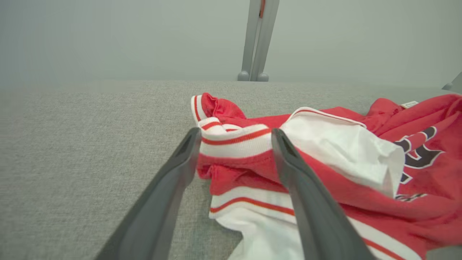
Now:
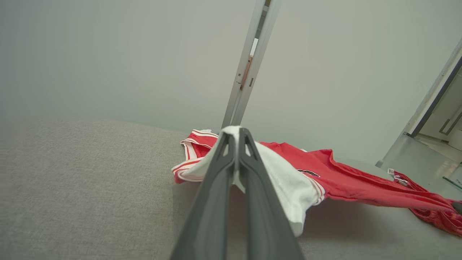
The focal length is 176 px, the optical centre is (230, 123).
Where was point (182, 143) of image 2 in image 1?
[183, 100]
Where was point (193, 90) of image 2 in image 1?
[196, 19]
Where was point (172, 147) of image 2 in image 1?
[168, 110]
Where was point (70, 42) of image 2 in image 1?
out of view
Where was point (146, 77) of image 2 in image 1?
[129, 11]
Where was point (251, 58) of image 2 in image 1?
out of view
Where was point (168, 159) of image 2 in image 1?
[161, 132]
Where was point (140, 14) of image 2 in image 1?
out of view
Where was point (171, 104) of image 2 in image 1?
[173, 46]
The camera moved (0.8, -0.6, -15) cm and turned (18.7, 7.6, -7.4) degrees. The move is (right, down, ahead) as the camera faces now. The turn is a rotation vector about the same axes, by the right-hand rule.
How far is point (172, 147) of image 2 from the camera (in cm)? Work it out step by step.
Match in image 1: (168, 110)
Lens distortion: small
Corrected for the turn = (168, 110) rotated by (-18.7, -7.6, 7.4) degrees = (137, 159)
Parallax in x = 137 - 172 = -35 px
Pixels from centre = 137 - 230 = -93 px
Depth = (focal length · move right - pixels from centre · move ahead) / parallax = (176 · 0.8 - (-93) · (-15)) / (-35) = (140.8 - 1395) / (-35) = -1254.2 / (-35) = 35.8 cm
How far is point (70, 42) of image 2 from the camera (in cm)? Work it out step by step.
Match in image 1: out of view, so can't triangulate
Estimated depth ≈ 56.3 cm
